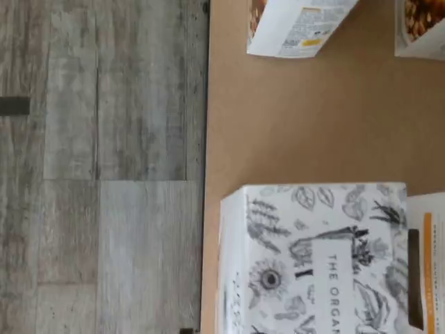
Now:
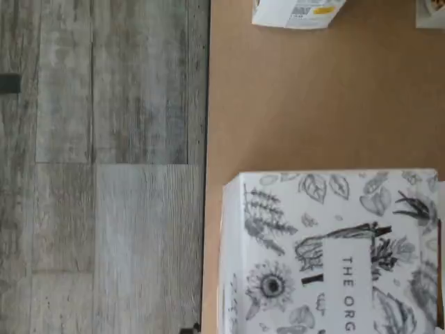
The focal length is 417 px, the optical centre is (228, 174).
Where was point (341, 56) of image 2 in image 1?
[327, 82]
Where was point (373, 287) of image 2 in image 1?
[354, 280]
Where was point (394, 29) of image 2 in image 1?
[375, 58]
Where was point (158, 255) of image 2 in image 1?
[158, 267]
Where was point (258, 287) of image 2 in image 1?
[258, 280]
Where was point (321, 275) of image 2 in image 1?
[311, 270]
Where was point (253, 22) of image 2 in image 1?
[248, 52]
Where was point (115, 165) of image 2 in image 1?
[117, 182]
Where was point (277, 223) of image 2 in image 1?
[274, 227]
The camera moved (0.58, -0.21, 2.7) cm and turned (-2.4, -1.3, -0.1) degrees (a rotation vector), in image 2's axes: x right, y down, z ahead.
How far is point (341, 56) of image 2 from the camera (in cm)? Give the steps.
In image 1: (327, 82)
Lens distortion: small
With the camera's turn undone = (327, 82) rotated by (2.4, 1.3, 0.1) degrees = (338, 63)
Shift in y = 63 − 56 = 7 px, too small to triangulate
Depth ≈ 32.4 cm
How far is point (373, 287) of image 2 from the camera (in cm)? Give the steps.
In image 1: (354, 280)
Lens distortion: small
With the camera's turn undone = (354, 280) rotated by (2.4, 1.3, 0.1) degrees = (363, 262)
Shift in y = 262 − 287 = -25 px
Pixels from centre = 262 − 174 = 88 px
Depth = (focal length × move down − pixels from centre × move ahead) ÷ shift = (417 × (-0.21) − 88 × 2.7) ÷ (-25) = (-87.57 − 237.6) ÷ (-25) = -325.17 ÷ (-25) = 13.0 cm
